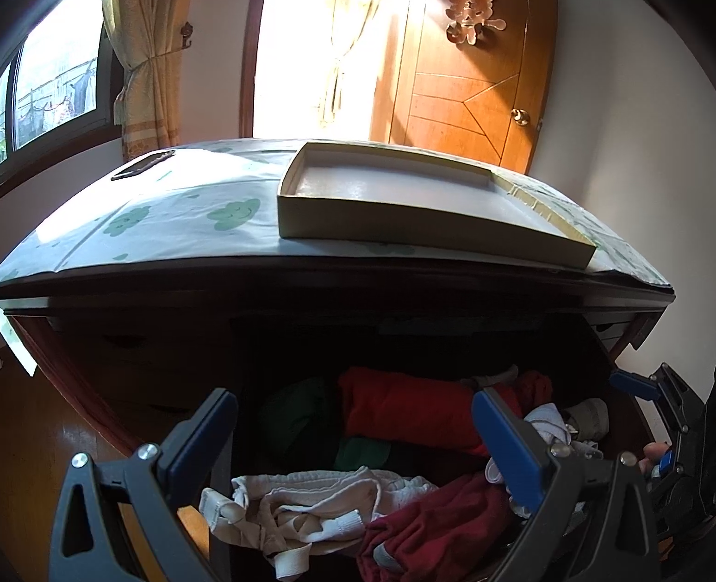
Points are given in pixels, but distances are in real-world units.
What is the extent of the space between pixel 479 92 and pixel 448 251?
3.555ft

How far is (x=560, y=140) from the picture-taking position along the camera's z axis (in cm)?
71.9

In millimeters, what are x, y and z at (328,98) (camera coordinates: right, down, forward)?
(-282, -1950, 2377)

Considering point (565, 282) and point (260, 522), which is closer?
point (260, 522)

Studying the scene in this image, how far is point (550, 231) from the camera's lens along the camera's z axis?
0.272m

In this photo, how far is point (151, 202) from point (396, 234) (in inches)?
10.03

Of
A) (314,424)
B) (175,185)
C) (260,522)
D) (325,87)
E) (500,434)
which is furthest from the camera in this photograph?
(325,87)

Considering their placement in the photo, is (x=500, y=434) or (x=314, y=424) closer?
(x=500, y=434)

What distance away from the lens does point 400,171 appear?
0.372 meters

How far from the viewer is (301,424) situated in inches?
7.69

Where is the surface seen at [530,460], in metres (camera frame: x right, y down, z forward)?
(0.052, 0.049, 0.062)

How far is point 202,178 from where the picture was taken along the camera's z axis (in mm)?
296

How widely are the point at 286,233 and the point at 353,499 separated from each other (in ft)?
0.611

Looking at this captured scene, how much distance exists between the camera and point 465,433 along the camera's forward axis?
0.189 metres

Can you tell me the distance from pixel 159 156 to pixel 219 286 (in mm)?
483

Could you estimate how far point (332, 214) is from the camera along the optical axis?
174mm

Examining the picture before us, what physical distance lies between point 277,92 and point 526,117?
2.425 metres

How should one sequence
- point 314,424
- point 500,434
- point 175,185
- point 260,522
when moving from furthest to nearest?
point 175,185 > point 314,424 > point 260,522 > point 500,434

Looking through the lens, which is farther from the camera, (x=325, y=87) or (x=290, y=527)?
(x=325, y=87)

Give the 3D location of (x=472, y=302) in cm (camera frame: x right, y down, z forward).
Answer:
(8.6, 0.8, 20.2)

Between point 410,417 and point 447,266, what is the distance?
11.3 cm

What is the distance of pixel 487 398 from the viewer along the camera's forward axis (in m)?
0.100

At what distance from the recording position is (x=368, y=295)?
0.184 m
